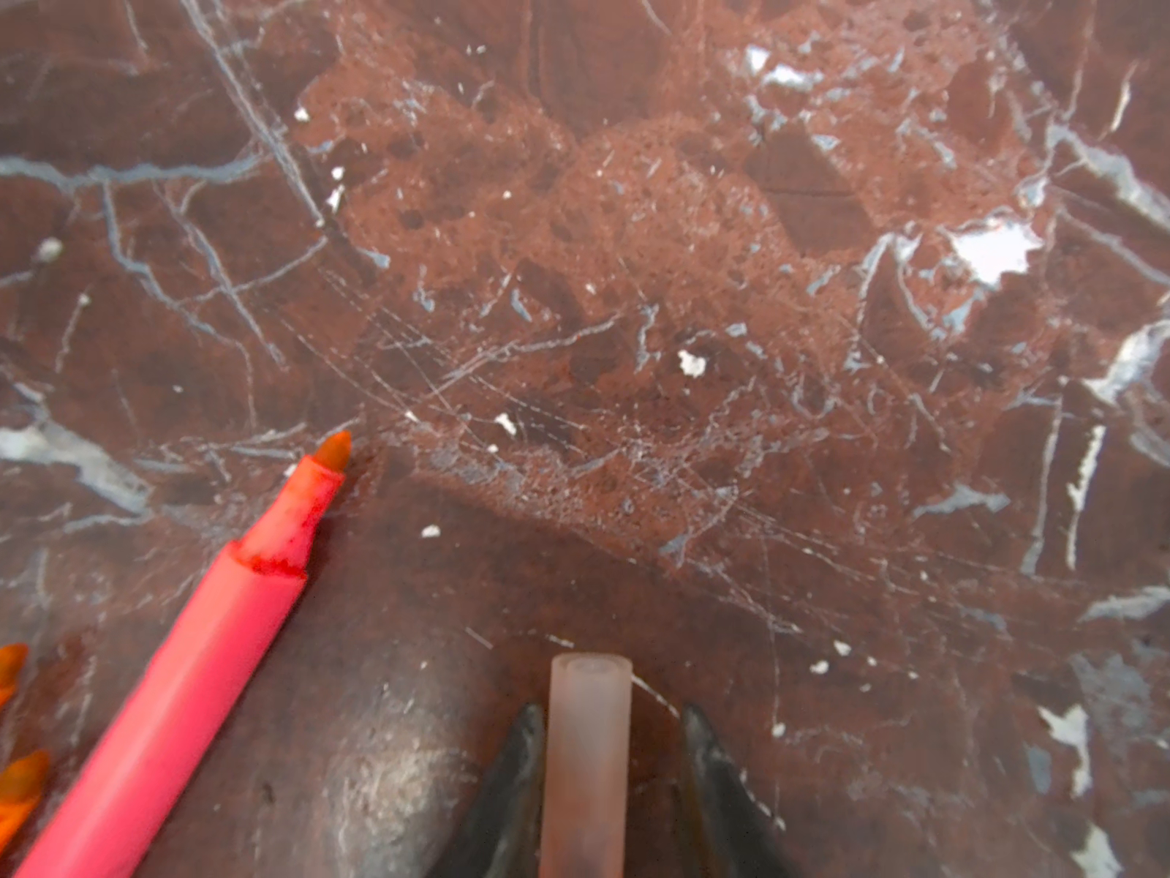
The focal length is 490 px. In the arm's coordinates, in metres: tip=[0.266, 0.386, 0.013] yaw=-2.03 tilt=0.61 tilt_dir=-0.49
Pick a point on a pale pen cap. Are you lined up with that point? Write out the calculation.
Pale pen cap: pixel (589, 745)
Going straight down, the gripper lands at: (599, 725)
Error right in the picture ≈ -0.002 m
Error up in the picture ≈ -0.002 m
Picture right, in the arm's axes = (cos(yaw), sin(yaw)) = (cos(-2.03), sin(-2.03)) = (-0.443, -0.896)
Picture up, in the arm's axes = (-sin(yaw), cos(yaw)) = (0.896, -0.443)
Move = error right × picture right + error up × picture up = -0.002 × (-0.443, -0.896) + (-0.002) × (0.896, -0.443) = (-0.001, 0.003) m
Goal = tip + move = (0.266, 0.386) + (-0.001, 0.003) = (0.265, 0.389) m
Distance to move = √((-0.001)² + 0.003²) = 0.003 m
Lined up (within 0.02 m)? 0.003 < 0.02, so yes
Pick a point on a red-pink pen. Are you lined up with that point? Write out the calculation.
Red-pink pen: pixel (172, 685)
Going straight down, the gripper lands at: (599, 725)
Error right in the picture ≈ -0.072 m
Error up in the picture ≈ 0.011 m
Picture right, in the arm's axes = (cos(yaw), sin(yaw)) = (cos(-2.03), sin(-2.03)) = (-0.443, -0.896)
Picture up, in the arm's axes = (-sin(yaw), cos(yaw)) = (0.896, -0.443)
Move = error right × picture right + error up × picture up = -0.072 × (-0.443, -0.896) + 0.011 × (0.896, -0.443) = (0.042, 0.060) m
Goal = tip + move = (0.266, 0.386) + (0.042, 0.060) = (0.308, 0.446) m
Distance to move = √(0.042² + 0.060²) = 0.073 m
Lined up (within 0.02 m)? 0.073 ≥ 0.02, so no
